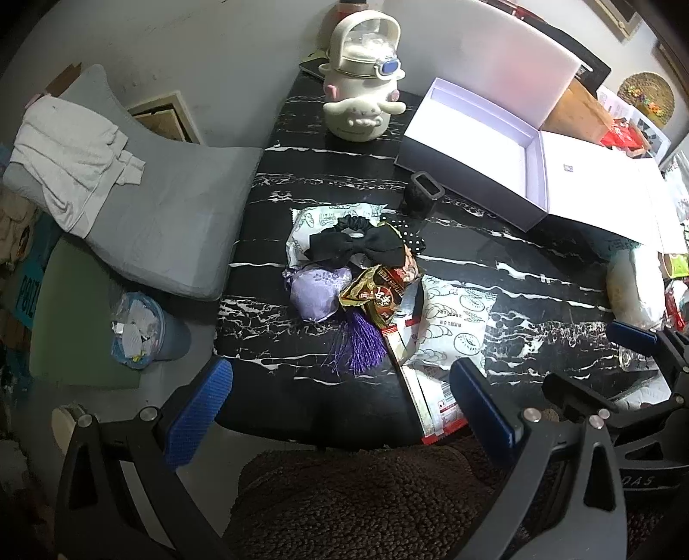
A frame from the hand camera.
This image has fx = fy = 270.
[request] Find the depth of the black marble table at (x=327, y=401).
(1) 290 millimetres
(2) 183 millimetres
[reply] 1
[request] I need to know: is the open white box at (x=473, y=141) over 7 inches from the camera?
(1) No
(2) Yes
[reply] 2
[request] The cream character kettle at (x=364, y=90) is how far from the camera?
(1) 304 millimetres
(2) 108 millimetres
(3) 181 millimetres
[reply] 1
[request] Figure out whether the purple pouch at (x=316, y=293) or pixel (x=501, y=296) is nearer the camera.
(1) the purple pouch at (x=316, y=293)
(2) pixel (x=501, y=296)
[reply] 1
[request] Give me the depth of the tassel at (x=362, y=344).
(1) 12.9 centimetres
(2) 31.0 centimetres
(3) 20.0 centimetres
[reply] 2
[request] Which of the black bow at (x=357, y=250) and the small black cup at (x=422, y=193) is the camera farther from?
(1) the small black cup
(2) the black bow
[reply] 1
